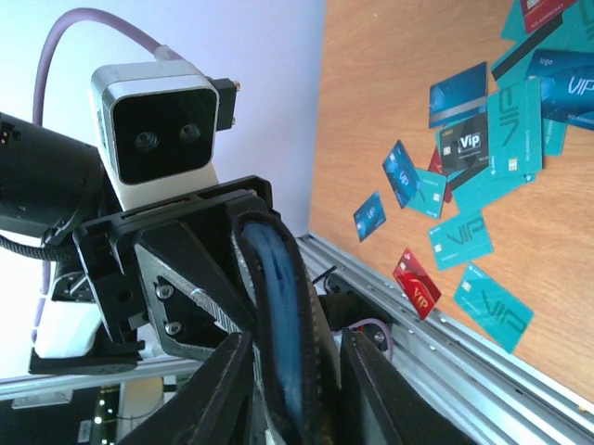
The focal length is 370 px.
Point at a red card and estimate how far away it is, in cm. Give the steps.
Pixel: (421, 291)
Opposite edges: (399, 261), (432, 307)
Apparent span = √((432 - 399)² + (307 - 261)²) = 57 px
True span ≈ 7.9 cm
Distance = focal length × true span / apparent span = 370 × 7.9 / 57 = 51.3 cm
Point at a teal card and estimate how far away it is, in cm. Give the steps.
Pixel: (489, 305)
Opposite edges: (459, 283), (522, 333)
Apparent span = √((522 - 459)² + (333 - 283)²) = 80 px
True span ≈ 8.1 cm
Distance = focal length × true span / apparent span = 370 × 8.1 / 80 = 37.5 cm
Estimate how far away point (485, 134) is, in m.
0.372
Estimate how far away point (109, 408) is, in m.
0.882
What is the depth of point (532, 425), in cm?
33.2
